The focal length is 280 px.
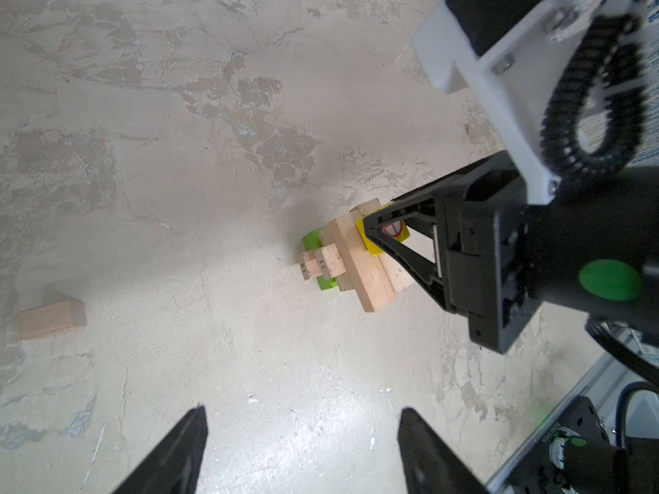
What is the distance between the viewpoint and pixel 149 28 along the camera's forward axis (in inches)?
11.52

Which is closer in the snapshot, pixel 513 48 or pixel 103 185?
pixel 513 48

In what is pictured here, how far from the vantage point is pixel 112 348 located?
21.9cm

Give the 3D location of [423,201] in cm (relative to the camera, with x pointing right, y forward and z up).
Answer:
(5.0, 15.4, 2.3)

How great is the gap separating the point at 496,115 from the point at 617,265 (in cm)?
6.4

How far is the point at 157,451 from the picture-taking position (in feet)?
0.22

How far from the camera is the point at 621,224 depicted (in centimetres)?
10.4

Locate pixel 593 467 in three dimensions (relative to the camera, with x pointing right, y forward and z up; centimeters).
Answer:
(29.6, 35.3, -23.2)

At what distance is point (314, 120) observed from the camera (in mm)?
366

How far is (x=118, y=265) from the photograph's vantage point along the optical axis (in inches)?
9.18

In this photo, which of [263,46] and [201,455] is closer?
[201,455]

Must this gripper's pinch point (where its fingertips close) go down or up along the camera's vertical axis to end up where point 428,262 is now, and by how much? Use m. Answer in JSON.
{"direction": "up", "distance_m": 0.040}

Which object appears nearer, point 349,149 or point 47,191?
point 47,191

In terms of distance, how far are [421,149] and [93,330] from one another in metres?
0.46

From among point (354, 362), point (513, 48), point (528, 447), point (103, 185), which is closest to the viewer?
point (513, 48)

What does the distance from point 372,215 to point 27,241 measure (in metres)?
0.28

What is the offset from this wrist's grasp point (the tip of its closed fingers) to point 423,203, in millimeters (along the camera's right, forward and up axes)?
(60, 60, 70)

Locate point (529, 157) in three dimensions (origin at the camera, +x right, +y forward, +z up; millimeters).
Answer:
(76, 113, 32)

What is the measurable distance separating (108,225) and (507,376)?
1.679 ft

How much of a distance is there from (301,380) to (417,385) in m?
0.15

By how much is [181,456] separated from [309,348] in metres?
0.23

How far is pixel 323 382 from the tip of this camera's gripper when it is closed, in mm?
215

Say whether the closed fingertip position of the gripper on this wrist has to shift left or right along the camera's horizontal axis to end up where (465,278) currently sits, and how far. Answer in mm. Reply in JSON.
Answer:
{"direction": "right", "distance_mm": 67}

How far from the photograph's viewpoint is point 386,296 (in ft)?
0.75

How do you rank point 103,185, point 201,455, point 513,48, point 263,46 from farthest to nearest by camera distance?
1. point 263,46
2. point 103,185
3. point 513,48
4. point 201,455

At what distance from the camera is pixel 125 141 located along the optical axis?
256 millimetres

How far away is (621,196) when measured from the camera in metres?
0.11
